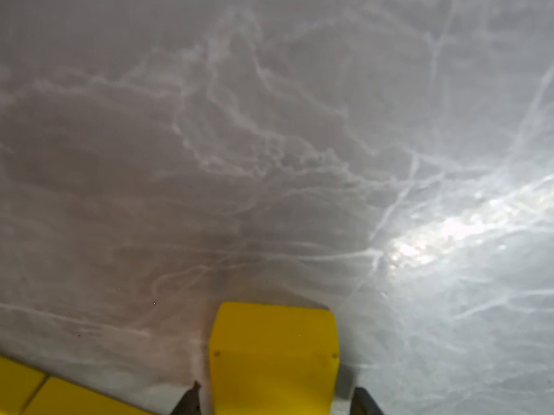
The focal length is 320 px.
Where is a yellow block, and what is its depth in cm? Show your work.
Pixel: (274, 404)
Endpoints: (212, 396), (331, 407)
Size in the image = sqrt((331 - 212)^2 + (407 - 396)^2) = 120 px
Real size: about 3.1 cm
Depth = focal length * real size / size in the image = 320 * 3.1 / 120 = 8.3 cm
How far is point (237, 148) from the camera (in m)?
0.067
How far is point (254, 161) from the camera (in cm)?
6.8
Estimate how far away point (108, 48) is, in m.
0.061
